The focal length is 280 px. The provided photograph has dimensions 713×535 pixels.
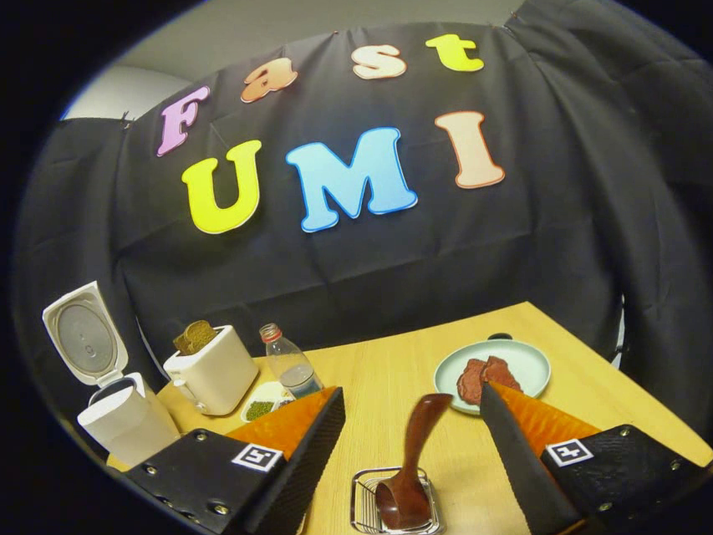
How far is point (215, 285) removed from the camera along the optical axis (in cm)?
84.5

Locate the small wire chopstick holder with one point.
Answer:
(366,518)

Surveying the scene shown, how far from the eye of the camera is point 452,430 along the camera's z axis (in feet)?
0.972

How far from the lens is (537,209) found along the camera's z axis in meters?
0.629

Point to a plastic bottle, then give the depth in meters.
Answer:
(287, 365), 0.363 meters

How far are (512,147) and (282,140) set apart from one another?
0.702m

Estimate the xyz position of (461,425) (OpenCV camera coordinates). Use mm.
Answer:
(138, 256, 302)

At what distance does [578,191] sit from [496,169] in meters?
0.261

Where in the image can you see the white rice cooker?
(119, 422)

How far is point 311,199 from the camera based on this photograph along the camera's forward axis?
75.5cm

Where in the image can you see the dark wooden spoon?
(416, 447)

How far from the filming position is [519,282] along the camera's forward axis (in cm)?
67.5

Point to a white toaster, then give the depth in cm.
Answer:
[211,372], 47.1 cm

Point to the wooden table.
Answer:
(625, 415)

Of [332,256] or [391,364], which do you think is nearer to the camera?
[391,364]

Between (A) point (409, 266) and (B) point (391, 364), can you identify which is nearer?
(B) point (391, 364)

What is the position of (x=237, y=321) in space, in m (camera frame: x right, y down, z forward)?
(-0.418, 0.202, 0.854)

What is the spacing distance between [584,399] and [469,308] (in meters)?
0.491

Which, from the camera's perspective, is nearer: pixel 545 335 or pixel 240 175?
pixel 545 335

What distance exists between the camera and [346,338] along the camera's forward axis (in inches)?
31.28

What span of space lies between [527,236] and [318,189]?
0.618m

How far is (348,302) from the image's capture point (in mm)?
776

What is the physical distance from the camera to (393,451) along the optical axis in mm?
292
